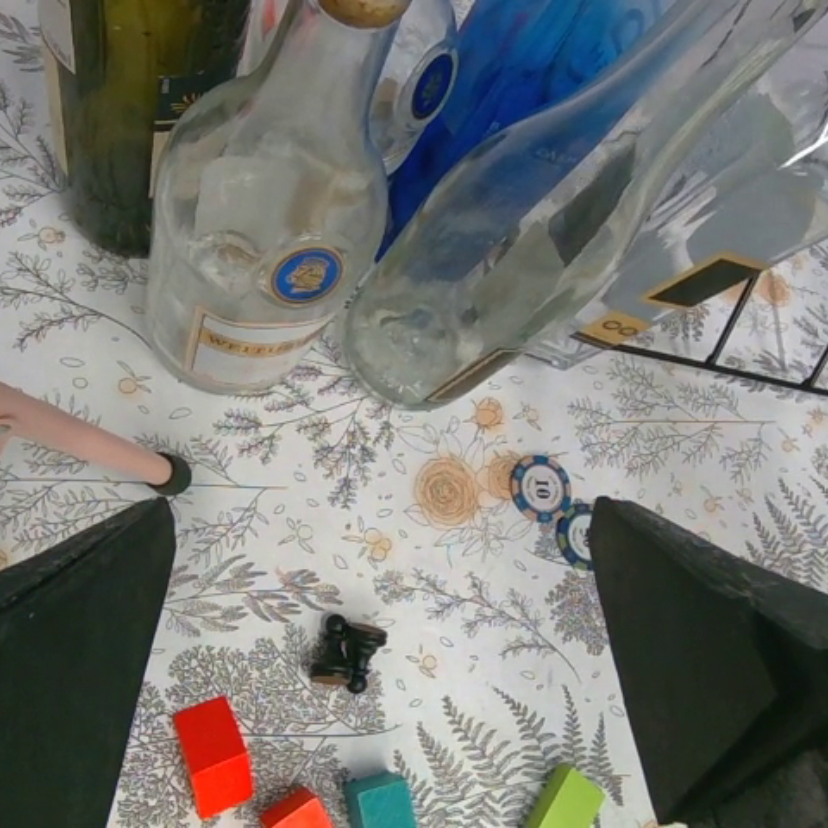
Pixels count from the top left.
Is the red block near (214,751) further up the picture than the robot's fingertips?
No.
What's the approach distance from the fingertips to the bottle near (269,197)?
132 mm.
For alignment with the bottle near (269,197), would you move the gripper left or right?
Left.
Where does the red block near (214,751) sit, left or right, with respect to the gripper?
Left.
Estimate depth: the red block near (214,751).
327 mm.
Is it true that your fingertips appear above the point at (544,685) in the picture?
Yes.
